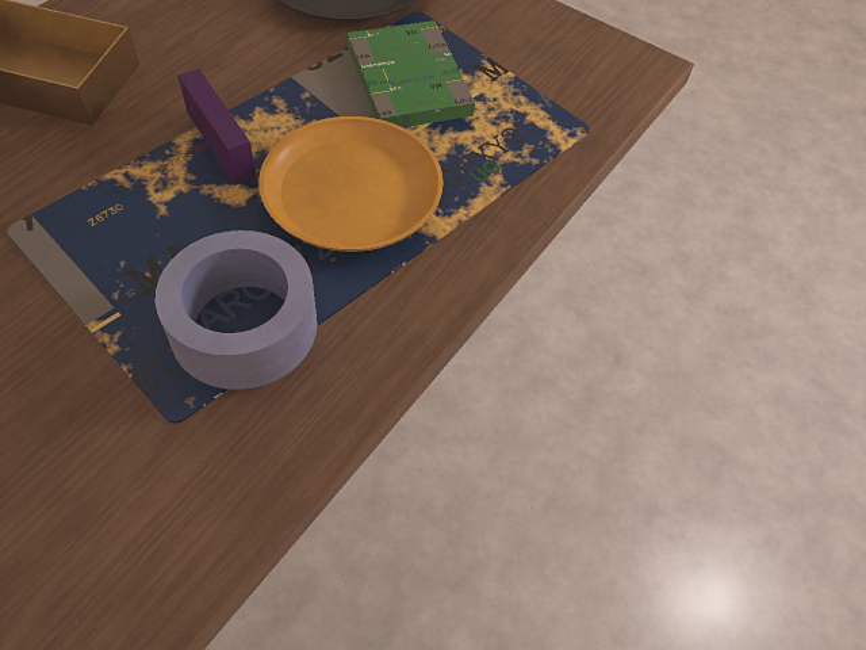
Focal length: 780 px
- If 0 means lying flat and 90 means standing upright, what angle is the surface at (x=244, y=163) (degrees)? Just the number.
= 90
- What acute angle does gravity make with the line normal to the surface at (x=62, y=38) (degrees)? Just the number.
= 89
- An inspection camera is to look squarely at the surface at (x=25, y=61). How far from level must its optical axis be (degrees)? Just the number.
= 90
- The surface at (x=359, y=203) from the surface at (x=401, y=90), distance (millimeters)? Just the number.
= 140
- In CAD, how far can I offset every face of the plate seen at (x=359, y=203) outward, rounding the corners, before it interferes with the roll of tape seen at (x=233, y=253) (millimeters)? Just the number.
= 27
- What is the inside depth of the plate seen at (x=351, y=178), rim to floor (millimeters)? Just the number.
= 14
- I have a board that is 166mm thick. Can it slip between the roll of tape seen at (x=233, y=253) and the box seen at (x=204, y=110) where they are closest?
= No
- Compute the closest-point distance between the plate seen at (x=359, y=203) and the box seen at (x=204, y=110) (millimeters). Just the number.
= 8
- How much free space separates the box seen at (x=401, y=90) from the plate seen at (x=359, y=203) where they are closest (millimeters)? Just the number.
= 5
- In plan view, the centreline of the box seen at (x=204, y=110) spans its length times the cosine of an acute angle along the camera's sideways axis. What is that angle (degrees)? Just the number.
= 58
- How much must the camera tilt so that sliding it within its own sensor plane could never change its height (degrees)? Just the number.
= 34
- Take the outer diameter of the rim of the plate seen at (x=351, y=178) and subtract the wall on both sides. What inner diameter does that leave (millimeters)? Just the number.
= 150
